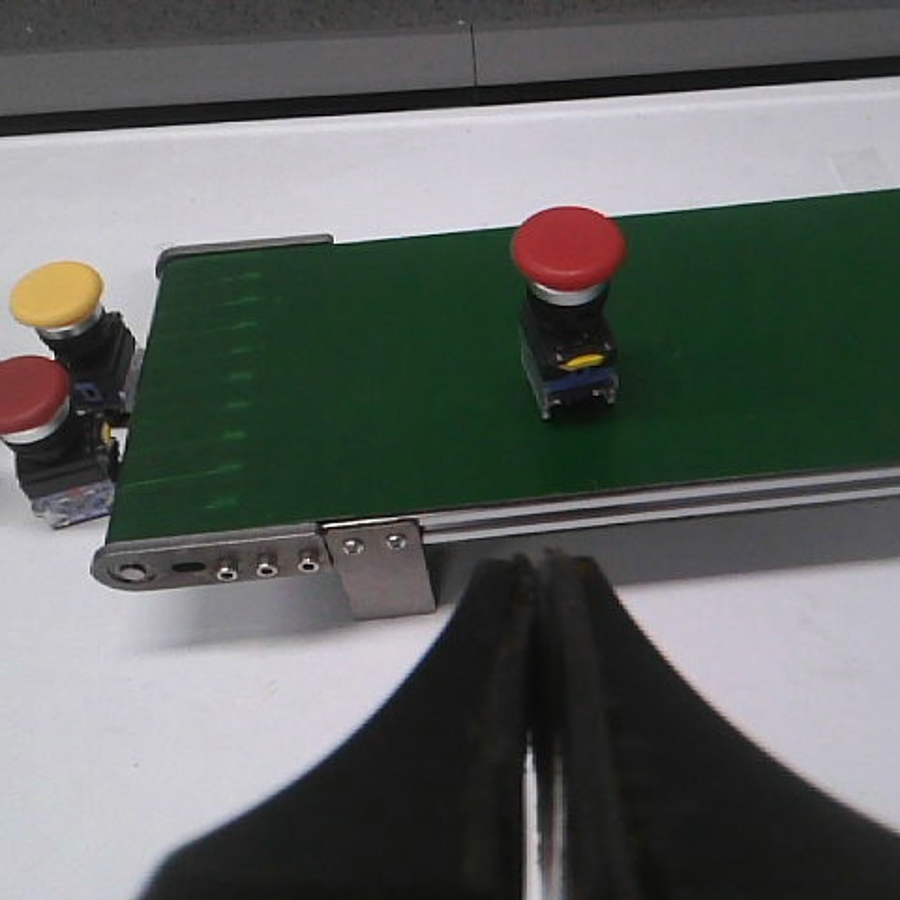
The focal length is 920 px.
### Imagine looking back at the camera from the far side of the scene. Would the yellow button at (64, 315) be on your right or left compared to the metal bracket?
right

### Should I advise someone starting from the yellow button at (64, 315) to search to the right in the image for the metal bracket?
yes

